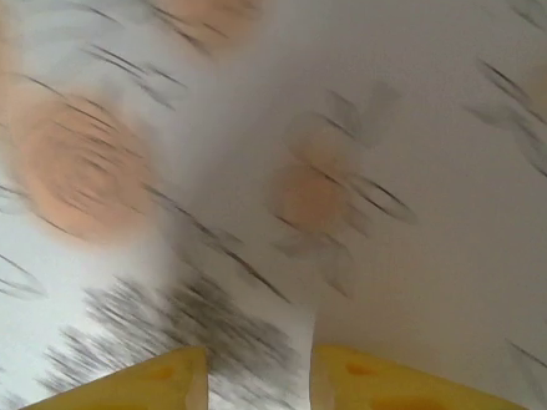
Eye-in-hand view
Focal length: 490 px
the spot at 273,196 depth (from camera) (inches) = 3
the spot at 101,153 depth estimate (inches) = 3
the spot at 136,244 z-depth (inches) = 4
